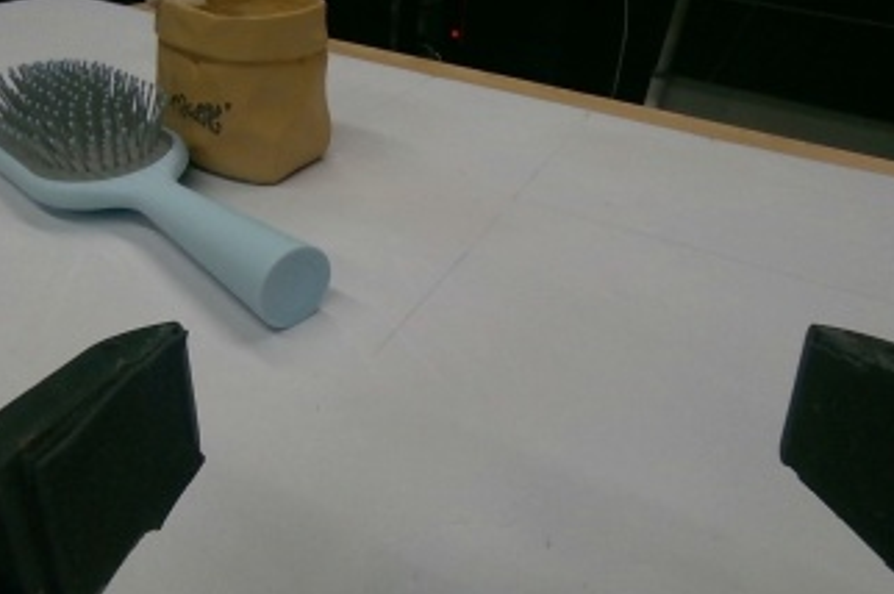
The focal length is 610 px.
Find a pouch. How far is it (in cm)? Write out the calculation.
Pixel: (245, 84)
Opposite edges: (165, 91), (323, 86)
Apparent size = √((323 − 165)² + (91 − 86)²) = 158 px
Real size ≈ 7.3 cm
Depth = focal length × real size / apparent size = 610 × 7.3 / 158 = 28.2 cm
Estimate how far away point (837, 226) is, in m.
0.300
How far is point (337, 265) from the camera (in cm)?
24.7
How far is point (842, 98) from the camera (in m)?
1.401
